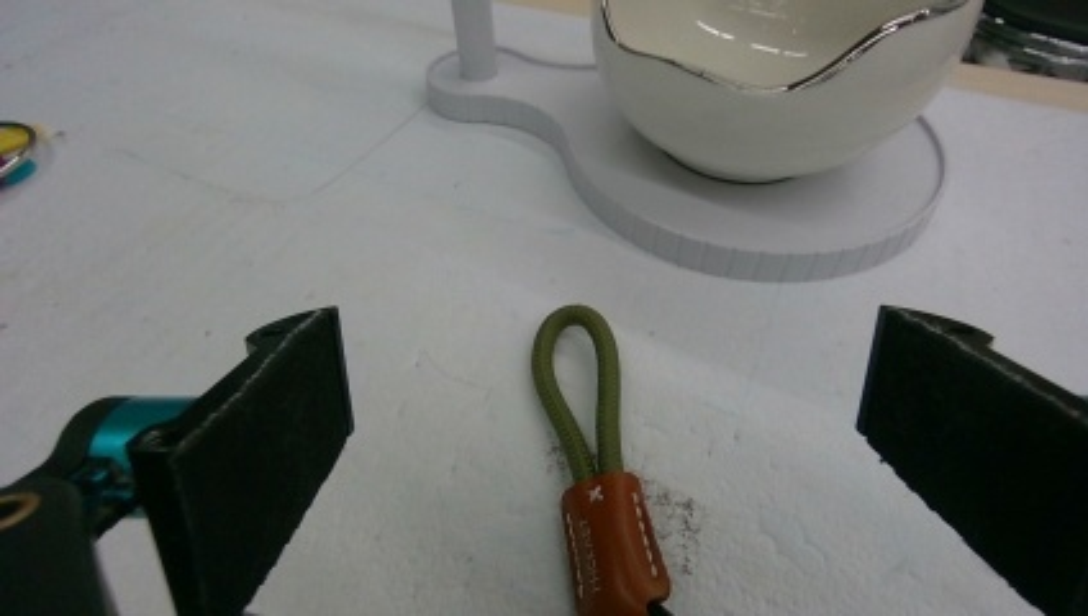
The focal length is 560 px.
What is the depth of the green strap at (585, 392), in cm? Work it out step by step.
Physical size ≈ 2.6 cm
Edges: (539, 396), (618, 390)
Size in pixels = sqrt((618 - 539)^2 + (396 - 390)^2) = 79 px
Depth = focal length * physical size / size in pixels = 560 * 2.6 / 79 = 18.4 cm
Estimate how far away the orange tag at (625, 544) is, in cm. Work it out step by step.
Physical size ≈ 2.4 cm
Edges: (568, 554), (656, 539)
Size in pixels = sqrt((656 - 568)^2 + (554 - 539)^2) = 89 px
Depth = focal length * physical size / size in pixels = 560 * 2.4 / 89 = 15.1 cm
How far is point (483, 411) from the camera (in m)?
0.18
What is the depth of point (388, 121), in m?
0.30
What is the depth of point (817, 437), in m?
0.17
